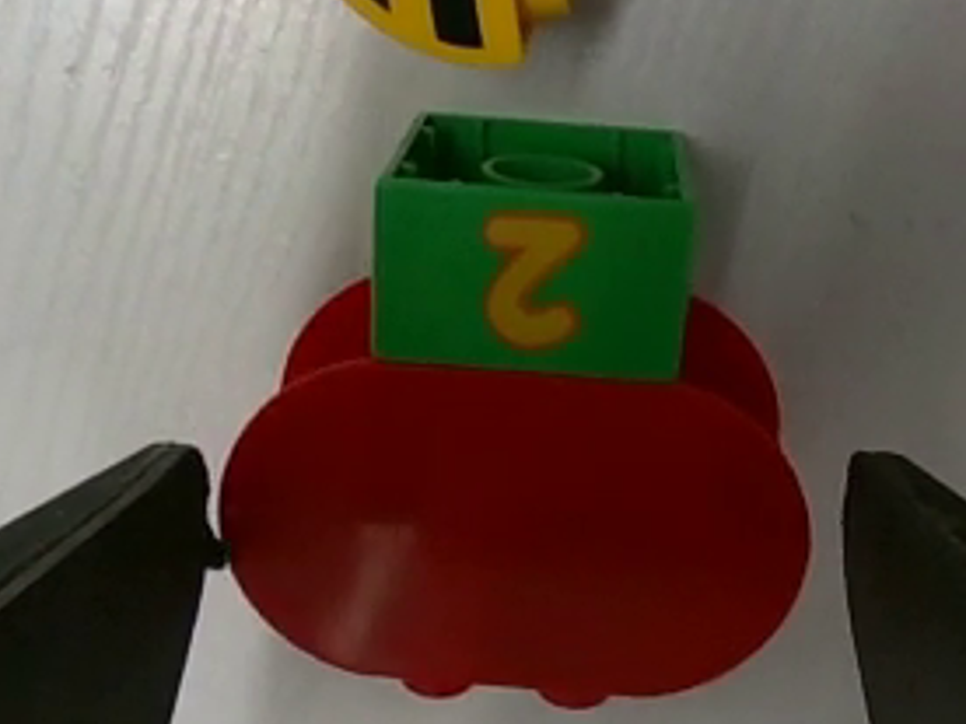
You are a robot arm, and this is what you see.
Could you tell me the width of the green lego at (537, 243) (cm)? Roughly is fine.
3
